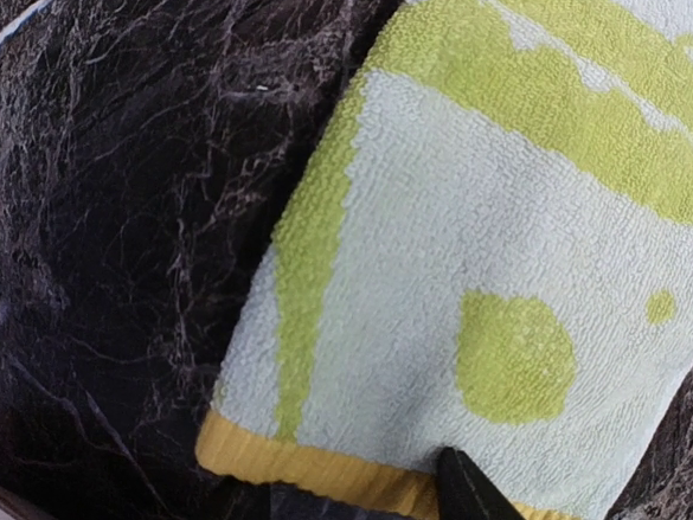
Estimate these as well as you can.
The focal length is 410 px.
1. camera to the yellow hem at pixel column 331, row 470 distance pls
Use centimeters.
Around 9.1 cm.
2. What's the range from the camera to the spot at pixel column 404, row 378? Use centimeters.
Around 8.9 cm.
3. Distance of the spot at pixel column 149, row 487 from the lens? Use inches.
Around 4.0 in.
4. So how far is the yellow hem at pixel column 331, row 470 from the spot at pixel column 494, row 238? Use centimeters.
Around 6.7 cm.
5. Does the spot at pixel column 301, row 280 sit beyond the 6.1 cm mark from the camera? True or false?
True.
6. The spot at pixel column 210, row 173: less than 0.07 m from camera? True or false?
False.
